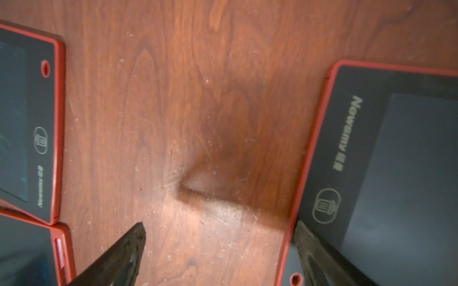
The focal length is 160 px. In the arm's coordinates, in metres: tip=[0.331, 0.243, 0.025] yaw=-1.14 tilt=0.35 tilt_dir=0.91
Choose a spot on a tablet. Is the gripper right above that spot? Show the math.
Tablet: pixel (32, 89)
Spot straight below the gripper: (226, 218)
Offset right in the picture: about -0.145 m
Offset up in the picture: about 0.081 m
Picture right, in the arm's axes = (cos(yaw), sin(yaw)) = (cos(-1.14), sin(-1.14)) = (0.418, -0.909)
Picture up, in the arm's axes = (-sin(yaw), cos(yaw)) = (0.909, 0.418)
Move = offset right * picture right + offset up * picture up = -0.145 * (0.418, -0.909) + 0.081 * (0.909, 0.418) = (0.013, 0.166) m
Target = tip + move = (0.331, 0.243) + (0.013, 0.166) = (0.344, 0.409) m
Distance to move = sqrt(0.013^2 + 0.166^2) = 0.167 m
Lined up (within 0.02 m)? 0.167 >= 0.02, so no
